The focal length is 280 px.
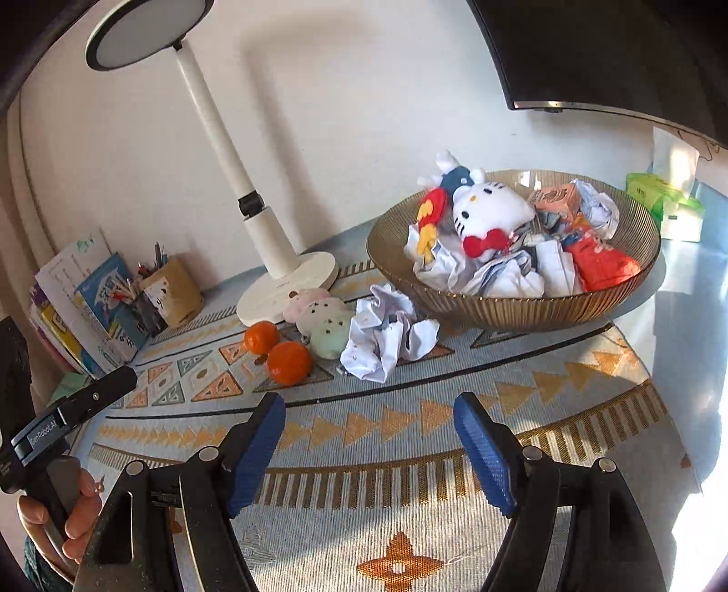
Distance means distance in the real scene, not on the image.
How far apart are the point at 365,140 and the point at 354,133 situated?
1.9 cm

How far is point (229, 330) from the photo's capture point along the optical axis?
1.209ft

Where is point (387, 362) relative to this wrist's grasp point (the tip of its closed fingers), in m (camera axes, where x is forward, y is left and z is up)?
(0.059, -0.013, 0.010)

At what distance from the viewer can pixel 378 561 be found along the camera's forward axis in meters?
0.110

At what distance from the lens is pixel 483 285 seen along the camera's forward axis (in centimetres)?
16.5

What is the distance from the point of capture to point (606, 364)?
0.143 metres

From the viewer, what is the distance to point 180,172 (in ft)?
1.174

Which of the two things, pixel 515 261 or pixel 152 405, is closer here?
pixel 515 261

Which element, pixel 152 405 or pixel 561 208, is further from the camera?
pixel 152 405

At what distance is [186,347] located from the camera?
382 millimetres

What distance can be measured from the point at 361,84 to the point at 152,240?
0.489 m

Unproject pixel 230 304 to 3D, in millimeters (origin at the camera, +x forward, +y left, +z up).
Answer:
(437, 234, 31)

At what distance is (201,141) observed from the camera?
0.327 m

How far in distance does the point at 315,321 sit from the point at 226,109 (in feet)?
1.222

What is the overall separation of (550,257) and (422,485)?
0.167 metres

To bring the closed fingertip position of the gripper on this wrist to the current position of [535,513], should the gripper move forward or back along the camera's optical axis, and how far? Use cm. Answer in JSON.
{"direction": "back", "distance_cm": 8.2}

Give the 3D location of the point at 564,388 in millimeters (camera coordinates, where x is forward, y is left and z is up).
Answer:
(148, -129, -43)

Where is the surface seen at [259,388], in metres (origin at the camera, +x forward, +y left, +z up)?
(0.252, 0.105, -0.063)

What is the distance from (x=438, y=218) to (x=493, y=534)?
0.209m

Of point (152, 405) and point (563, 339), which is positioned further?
point (152, 405)

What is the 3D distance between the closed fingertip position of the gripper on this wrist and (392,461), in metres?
0.058

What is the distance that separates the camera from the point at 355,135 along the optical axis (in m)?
0.337

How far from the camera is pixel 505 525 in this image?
0.104m

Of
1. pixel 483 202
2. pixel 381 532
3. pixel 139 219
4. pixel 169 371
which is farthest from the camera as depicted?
pixel 139 219

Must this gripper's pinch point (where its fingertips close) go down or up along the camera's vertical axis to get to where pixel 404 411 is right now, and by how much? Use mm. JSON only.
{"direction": "down", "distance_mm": 24}

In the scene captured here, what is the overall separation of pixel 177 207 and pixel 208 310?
0.209 m

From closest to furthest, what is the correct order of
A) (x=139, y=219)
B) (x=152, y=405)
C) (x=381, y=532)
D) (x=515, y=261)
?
(x=381, y=532), (x=515, y=261), (x=152, y=405), (x=139, y=219)
